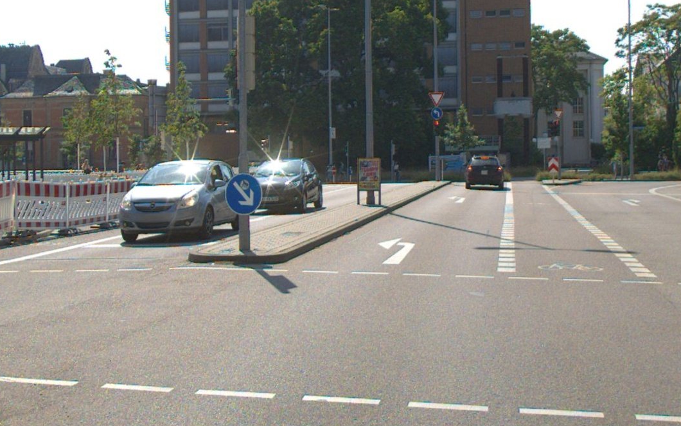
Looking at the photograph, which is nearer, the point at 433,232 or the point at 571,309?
the point at 571,309

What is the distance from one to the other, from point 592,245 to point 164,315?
10.1 metres

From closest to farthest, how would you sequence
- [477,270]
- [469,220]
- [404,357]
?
[404,357]
[477,270]
[469,220]

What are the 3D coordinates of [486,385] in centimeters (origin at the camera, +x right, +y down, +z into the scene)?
(100, 112, 722)

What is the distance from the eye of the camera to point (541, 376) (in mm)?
7546

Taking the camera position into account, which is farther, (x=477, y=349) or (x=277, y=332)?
(x=277, y=332)

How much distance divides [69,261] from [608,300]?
847cm

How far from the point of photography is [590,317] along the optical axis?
10.1 metres

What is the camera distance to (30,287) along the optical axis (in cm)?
1268

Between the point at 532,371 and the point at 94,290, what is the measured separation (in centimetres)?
614

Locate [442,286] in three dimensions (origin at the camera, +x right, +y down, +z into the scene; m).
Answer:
(1.21, 0.83, 12.44)

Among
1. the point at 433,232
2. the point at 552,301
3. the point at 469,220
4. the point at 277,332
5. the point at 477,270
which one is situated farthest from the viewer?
the point at 469,220

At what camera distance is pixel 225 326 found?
953cm

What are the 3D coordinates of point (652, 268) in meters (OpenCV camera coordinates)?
(4.31, 0.73, 14.60)

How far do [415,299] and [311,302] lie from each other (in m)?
1.18

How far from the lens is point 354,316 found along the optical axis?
398 inches

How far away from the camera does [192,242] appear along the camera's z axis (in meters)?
18.7

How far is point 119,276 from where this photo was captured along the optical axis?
13.5 m

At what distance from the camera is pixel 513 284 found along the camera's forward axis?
1259 cm

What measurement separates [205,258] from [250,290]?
3.14 meters

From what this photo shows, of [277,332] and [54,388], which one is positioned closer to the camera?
[54,388]

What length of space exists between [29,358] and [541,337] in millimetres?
4275

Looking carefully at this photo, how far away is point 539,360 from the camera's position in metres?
8.08
